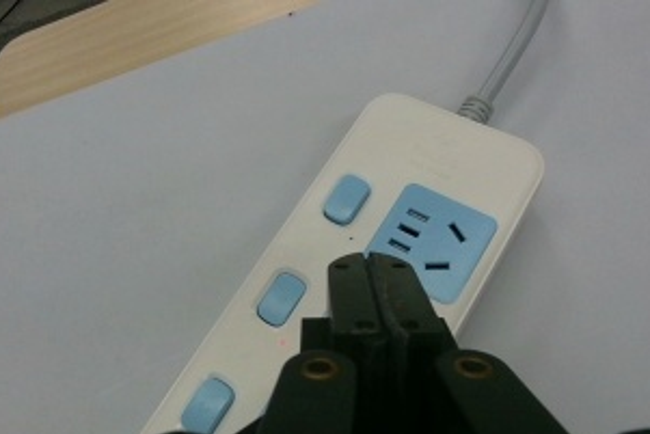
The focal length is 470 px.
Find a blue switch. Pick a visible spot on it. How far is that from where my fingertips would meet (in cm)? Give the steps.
Where the fingertips would meet: pixel (368, 290), depth ≈ 11.4 cm
Blue switch: pixel (283, 299), depth ≈ 15.8 cm
Forward = object depth − fingertip depth = 15.8 − 11.4 = 4.4 cm
Right of the fingertips ≈ -2.4 cm
Down from the fingertips ≈ 0.6 cm
Distance = √(forward² + right² + down²) = √(4.4² + (-2.4)² + 0.6²) = 5.0 cm
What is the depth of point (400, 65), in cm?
22.2
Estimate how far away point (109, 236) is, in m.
0.217
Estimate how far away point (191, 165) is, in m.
0.224
